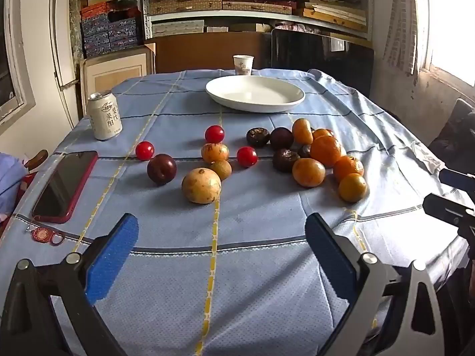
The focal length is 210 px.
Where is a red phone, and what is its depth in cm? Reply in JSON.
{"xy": [65, 185], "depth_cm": 24.7}
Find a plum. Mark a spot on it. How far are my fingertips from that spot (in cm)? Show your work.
Where the fingertips would meet: at (220, 212), depth ≈ 13.1 cm
Plum: at (162, 169), depth ≈ 25.5 cm
Forward = object depth - fingertip depth = 25.5 - 13.1 = 12.4 cm
Right of the fingertips ≈ -7.5 cm
Down from the fingertips ≈ -2.2 cm
Distance = √(forward² + right² + down²) = √(12.4² + (-7.5)² + (-2.2)²) = 14.7 cm
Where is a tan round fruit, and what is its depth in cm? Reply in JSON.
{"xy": [200, 185], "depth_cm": 22.4}
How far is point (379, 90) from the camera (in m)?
1.330
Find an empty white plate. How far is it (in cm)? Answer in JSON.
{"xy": [255, 94], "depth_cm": 54.7}
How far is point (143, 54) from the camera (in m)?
1.276
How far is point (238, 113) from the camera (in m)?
0.445
